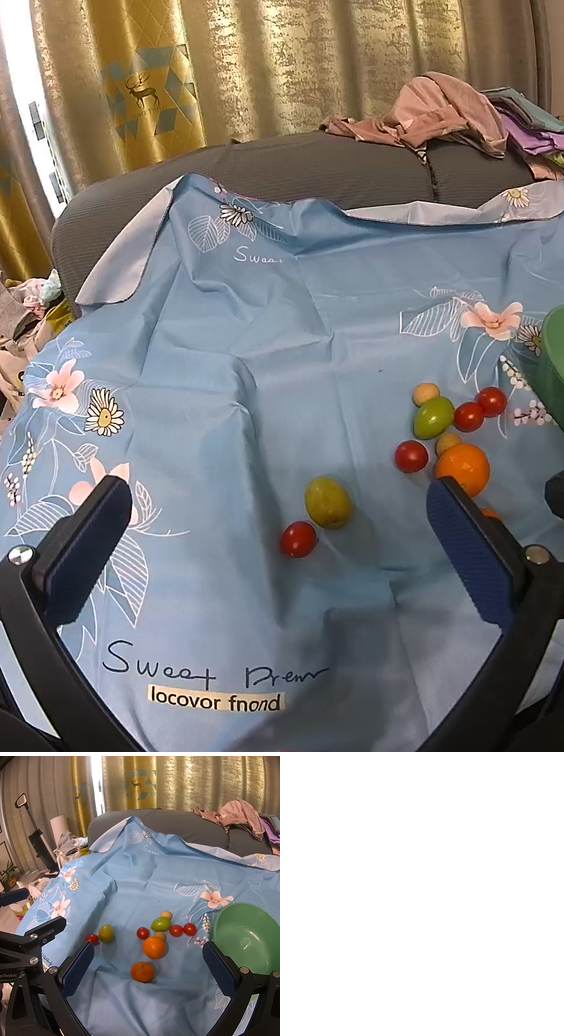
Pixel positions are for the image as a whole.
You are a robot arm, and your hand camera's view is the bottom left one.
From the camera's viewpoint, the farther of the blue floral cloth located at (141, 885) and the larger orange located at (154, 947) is the blue floral cloth.
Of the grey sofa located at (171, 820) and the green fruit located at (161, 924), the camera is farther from the grey sofa.
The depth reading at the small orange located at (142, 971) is 20.1 centimetres.
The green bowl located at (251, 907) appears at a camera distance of 23.3 centimetres.
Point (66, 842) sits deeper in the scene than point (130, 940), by 39.2 centimetres.
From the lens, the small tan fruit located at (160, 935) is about 27.0 centimetres away.
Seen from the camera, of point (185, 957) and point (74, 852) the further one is point (74, 852).
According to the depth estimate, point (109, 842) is 65.7 centimetres from the camera.
